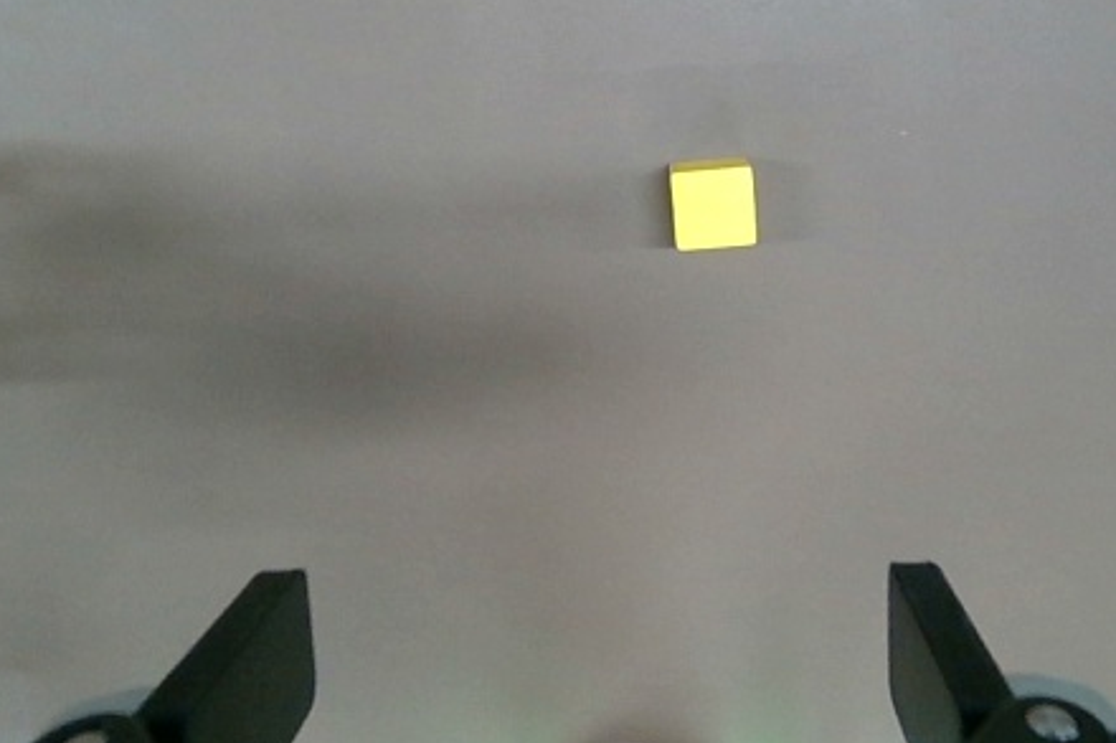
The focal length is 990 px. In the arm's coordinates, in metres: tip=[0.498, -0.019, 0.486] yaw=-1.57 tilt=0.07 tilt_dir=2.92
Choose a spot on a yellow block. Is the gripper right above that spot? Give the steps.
Yellow block: pixel (713, 191)
Spot straight below the gripper: (653, 181)
Error right in the picture ≈ 0.038 m
Error up in the picture ≈ 0.000 m
Picture right, in the arm's axes = (cos(yaw), sin(yaw)) = (cos(-1.57), sin(-1.57)) = (0.001, -1.000)
Picture up, in the arm's axes = (-sin(yaw), cos(yaw)) = (1.000, 0.001)
Move = error right × picture right + error up × picture up = 0.038 × (0.001, -1.000) + 0.000 × (1.000, 0.001) = (0.000, -0.038) m
Goal = tip + move = (0.498, -0.019) + (0.000, -0.038) = (0.498, -0.057) m
Length of the move = √(0.000² + (-0.038)²) = 0.038 m
Lined up (within 0.02 m)? 0.038 ≥ 0.02, so no
